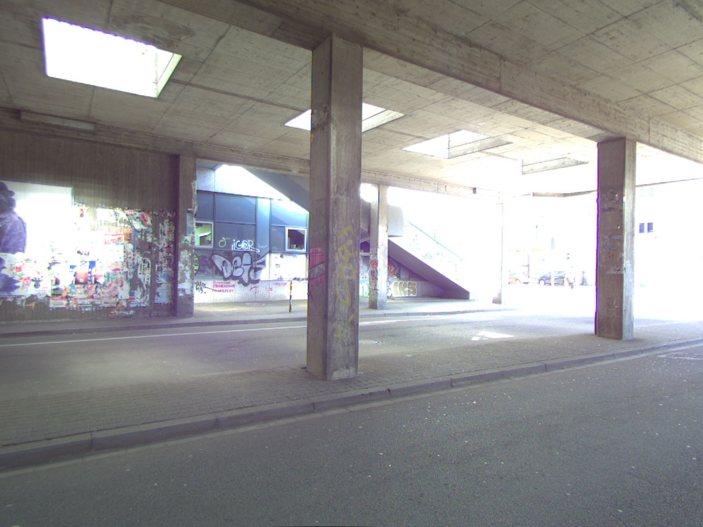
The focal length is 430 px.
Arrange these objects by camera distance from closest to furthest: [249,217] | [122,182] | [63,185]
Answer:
1. [63,185]
2. [122,182]
3. [249,217]

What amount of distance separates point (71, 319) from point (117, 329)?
1.59 meters

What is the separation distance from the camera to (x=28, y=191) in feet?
33.2

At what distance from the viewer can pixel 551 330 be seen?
10512mm

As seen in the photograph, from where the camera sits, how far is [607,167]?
948 centimetres

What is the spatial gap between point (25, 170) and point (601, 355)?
42.4 feet

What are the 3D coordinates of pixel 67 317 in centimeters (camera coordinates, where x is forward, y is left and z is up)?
(1061, 722, -131)

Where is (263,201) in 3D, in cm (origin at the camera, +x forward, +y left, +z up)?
(1734, 356, 242)

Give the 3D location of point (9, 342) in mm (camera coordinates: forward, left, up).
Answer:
(7755, 6425, -1421)

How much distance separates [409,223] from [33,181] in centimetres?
1381

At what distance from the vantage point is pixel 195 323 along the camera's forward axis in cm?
1079

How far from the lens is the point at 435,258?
2025cm

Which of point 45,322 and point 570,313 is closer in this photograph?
point 45,322

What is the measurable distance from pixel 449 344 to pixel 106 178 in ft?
31.2

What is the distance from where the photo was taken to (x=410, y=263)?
69.2 ft

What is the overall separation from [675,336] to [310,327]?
8535 mm

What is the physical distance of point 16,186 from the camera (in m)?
9.99

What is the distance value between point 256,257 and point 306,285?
12.1 m

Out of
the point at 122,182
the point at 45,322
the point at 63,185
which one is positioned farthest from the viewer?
the point at 122,182

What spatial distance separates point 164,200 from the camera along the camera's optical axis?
11888 mm

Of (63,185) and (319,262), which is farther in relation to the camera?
(63,185)

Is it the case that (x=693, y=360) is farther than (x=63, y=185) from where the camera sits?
No

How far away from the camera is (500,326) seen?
1108cm
